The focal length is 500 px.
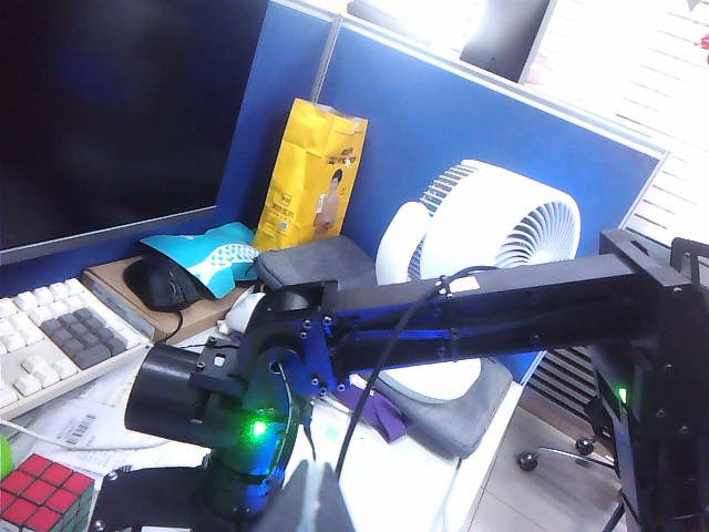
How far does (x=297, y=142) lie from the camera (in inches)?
33.25

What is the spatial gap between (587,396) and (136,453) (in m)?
2.014

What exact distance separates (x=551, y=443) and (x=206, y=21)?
2069mm

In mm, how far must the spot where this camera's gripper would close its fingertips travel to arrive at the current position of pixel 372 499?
535

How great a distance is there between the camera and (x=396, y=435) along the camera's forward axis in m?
0.669

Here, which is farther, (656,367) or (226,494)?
(226,494)

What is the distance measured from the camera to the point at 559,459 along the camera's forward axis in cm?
200.4

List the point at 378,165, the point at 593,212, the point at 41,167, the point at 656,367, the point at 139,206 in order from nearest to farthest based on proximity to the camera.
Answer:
the point at 656,367 < the point at 41,167 < the point at 139,206 < the point at 593,212 < the point at 378,165

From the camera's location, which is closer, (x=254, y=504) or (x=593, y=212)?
(x=254, y=504)

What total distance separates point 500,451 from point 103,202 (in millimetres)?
1791

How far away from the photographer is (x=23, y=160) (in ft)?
1.336

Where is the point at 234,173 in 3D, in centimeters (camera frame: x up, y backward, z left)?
(16.8, -90.0, 23.2)

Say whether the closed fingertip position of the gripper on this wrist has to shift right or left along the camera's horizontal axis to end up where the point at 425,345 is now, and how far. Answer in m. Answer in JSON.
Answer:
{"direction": "right", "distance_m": 0.049}

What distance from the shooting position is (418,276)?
666 mm

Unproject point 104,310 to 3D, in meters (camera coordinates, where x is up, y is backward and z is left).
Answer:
(-0.054, -0.629, 0.323)

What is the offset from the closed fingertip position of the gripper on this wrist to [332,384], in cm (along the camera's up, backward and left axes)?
(-3.8, -23.4, 1.1)

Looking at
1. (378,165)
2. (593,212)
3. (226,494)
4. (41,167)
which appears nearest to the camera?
(226,494)

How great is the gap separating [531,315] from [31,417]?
498 mm

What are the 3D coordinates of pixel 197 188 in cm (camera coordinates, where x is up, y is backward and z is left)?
(9.6, -61.6, 20.3)

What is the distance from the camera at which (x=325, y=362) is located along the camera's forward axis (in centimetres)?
32.2

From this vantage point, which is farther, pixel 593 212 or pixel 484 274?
pixel 593 212

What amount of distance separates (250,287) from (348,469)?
33.5cm

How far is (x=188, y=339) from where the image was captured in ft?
2.317

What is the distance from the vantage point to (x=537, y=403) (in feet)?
7.291

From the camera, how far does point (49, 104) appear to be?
400 mm

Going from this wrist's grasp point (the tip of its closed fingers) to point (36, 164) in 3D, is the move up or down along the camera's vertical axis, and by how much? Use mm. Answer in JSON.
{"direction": "up", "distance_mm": 123}

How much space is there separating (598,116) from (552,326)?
57.3 centimetres
